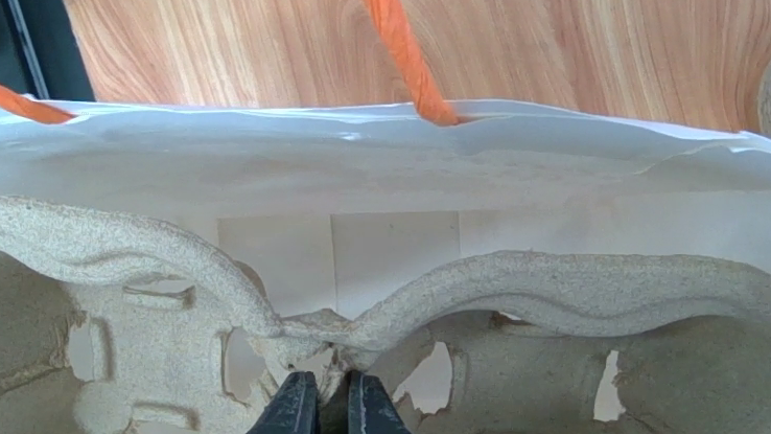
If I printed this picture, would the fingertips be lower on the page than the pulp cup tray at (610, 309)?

yes

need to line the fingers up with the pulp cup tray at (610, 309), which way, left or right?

right

